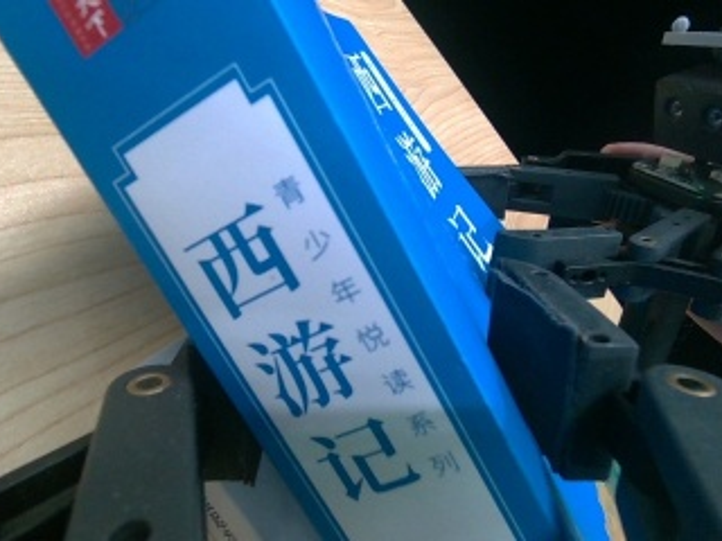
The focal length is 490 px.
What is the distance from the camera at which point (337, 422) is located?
6.6cm

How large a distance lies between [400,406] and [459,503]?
17 millimetres

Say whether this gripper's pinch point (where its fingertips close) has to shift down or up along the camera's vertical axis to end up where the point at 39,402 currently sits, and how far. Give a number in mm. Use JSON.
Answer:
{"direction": "down", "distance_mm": 22}

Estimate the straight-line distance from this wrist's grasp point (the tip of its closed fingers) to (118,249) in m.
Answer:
0.073

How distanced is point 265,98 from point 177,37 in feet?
0.038

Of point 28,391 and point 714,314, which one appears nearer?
point 28,391

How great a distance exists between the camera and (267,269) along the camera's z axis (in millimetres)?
61

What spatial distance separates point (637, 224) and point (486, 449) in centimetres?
17.4

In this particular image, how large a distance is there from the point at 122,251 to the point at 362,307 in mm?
95

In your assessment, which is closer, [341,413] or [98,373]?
[341,413]

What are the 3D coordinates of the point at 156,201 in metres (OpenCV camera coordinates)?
(-0.025, -0.008, 0.059)

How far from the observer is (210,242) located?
0.060 meters

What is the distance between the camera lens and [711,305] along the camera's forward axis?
156 millimetres

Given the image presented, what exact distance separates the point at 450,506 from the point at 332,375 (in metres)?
0.025

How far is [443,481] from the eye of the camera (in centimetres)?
6.7

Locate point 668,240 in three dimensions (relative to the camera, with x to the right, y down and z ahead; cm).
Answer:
(10.0, -1.0, 16.3)

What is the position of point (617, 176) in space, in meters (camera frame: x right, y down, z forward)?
(0.109, -0.040, 0.213)

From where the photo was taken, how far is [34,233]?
4.50 inches

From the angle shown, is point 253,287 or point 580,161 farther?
point 580,161

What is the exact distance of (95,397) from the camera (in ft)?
0.352

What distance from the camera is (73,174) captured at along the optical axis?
12.9 centimetres

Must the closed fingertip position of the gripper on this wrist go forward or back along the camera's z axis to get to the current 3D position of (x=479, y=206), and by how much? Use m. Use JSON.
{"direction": "forward", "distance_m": 0.083}

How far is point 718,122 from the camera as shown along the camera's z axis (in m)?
0.185

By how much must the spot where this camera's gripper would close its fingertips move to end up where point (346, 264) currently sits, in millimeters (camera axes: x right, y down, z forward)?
(-6, -7, -54)

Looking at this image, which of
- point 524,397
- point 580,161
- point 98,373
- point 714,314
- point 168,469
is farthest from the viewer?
point 580,161

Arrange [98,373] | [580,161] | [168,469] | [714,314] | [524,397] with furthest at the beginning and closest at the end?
[580,161]
[714,314]
[98,373]
[524,397]
[168,469]
